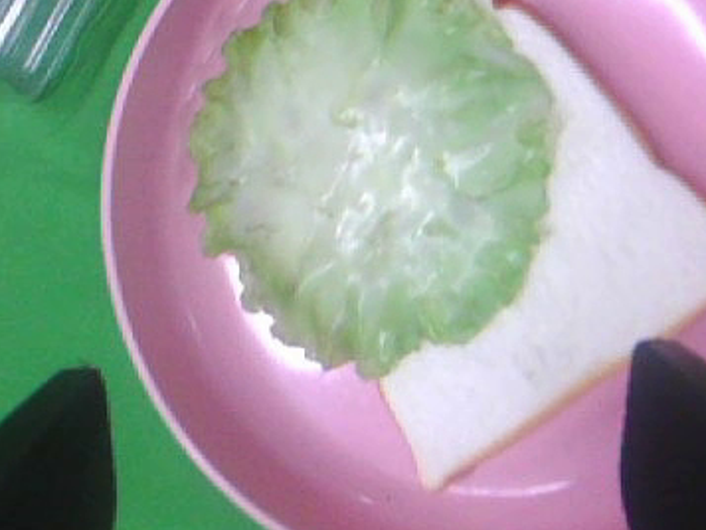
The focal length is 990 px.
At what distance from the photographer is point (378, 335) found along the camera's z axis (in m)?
0.285

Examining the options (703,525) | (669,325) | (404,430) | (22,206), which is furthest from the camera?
(22,206)

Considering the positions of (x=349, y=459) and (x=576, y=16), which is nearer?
(x=576, y=16)

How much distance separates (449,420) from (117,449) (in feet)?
0.397

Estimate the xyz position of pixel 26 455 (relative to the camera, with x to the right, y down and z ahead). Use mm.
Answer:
(-31, 18, 95)

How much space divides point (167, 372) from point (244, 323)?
29 millimetres

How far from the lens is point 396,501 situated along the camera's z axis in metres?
0.297

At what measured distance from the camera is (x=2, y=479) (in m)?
0.091

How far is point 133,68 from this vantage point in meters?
0.293

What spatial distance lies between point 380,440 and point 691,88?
13.6 centimetres

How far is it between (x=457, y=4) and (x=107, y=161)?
4.48 inches

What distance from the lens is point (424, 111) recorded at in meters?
0.276

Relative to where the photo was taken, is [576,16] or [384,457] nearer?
[576,16]

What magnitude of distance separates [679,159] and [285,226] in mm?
113

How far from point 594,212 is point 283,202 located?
89mm

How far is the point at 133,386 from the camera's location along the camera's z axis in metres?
0.335

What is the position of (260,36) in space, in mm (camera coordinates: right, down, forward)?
(-28, -70, 296)

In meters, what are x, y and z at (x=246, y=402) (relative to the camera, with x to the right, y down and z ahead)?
(-0.033, 0.042, 0.309)

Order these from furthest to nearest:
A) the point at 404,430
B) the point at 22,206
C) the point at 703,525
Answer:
1. the point at 22,206
2. the point at 404,430
3. the point at 703,525

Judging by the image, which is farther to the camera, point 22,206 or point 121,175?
point 22,206

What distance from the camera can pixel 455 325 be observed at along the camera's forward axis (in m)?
0.278

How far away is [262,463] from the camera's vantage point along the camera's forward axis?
11.83 inches

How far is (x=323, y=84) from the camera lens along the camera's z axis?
11.28 inches
